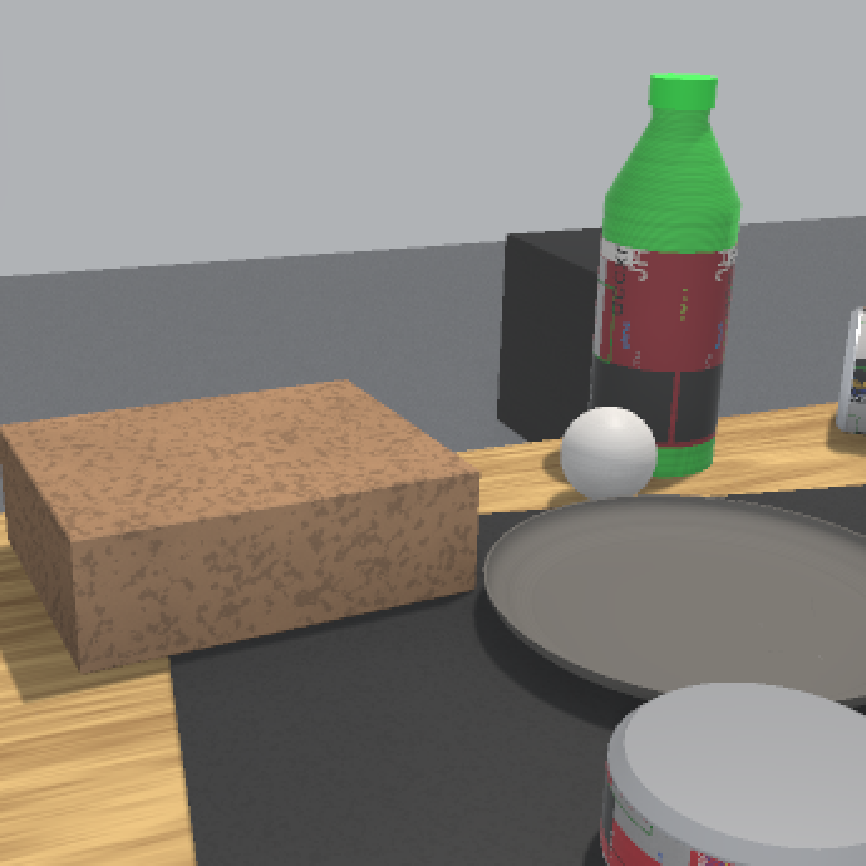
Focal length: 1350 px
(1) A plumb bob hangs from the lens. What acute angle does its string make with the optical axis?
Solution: About 70°.
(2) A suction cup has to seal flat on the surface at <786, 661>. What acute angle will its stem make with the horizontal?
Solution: About 90°.
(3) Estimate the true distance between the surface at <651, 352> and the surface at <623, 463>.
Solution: About 6.6 centimeters.
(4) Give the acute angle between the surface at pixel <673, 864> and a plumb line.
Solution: About 0°.
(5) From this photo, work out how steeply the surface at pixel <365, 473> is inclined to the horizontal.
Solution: About 0°.
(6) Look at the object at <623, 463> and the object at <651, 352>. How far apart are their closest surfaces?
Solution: About 1.8 centimeters.
